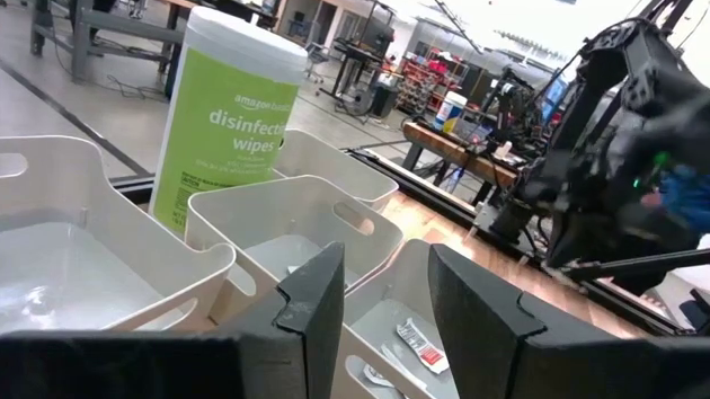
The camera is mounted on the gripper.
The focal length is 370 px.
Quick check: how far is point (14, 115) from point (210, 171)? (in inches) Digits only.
101.6
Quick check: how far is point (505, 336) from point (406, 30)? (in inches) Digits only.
209.2
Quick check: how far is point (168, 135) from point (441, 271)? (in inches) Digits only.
12.3
